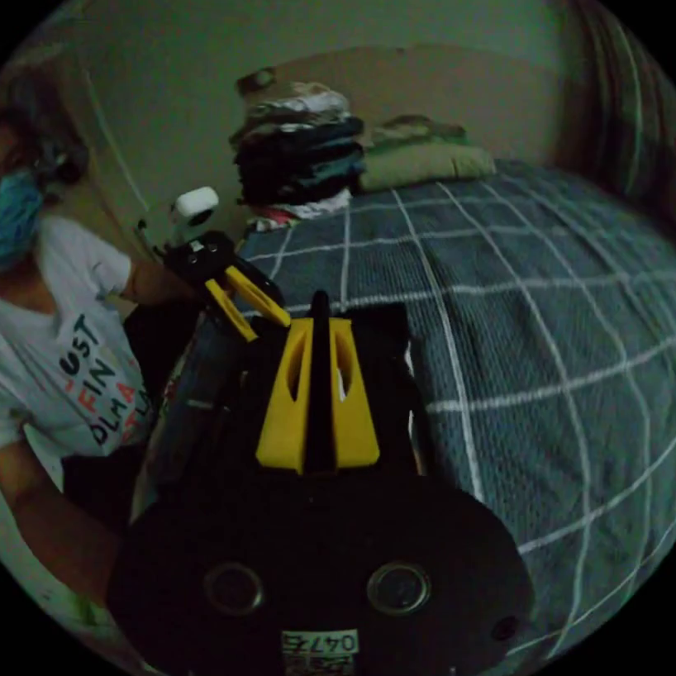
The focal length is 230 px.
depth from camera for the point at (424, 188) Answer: 70.7 centimetres
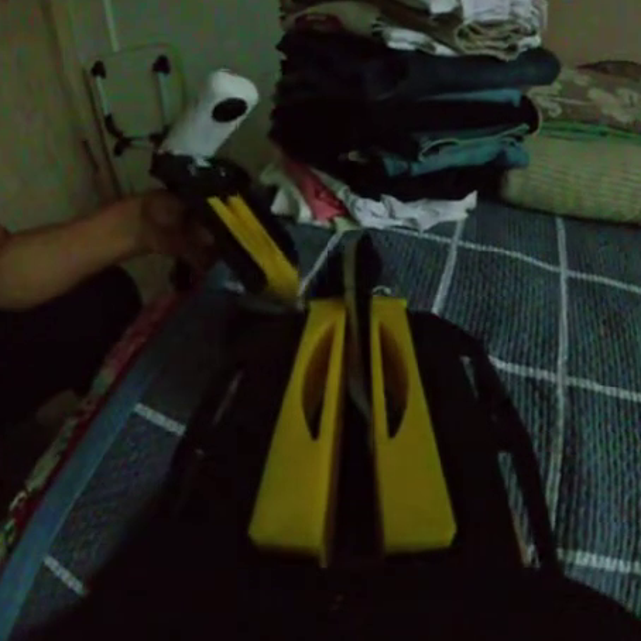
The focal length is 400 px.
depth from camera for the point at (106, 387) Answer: 48.2 centimetres
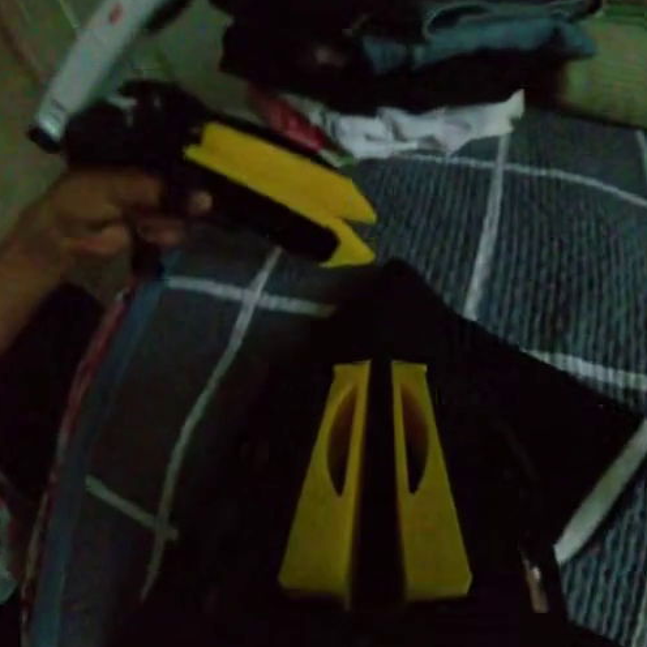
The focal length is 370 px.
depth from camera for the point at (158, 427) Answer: 29.3 centimetres
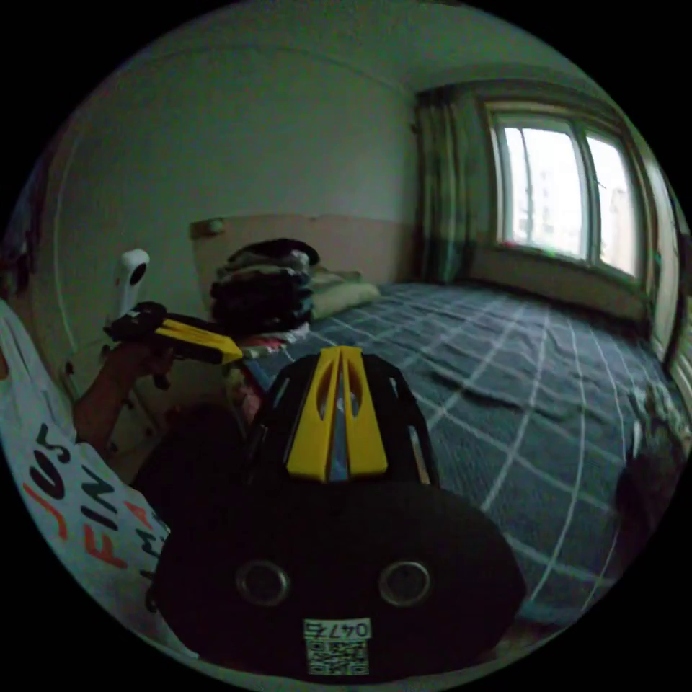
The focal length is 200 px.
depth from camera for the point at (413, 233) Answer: 200.7 centimetres
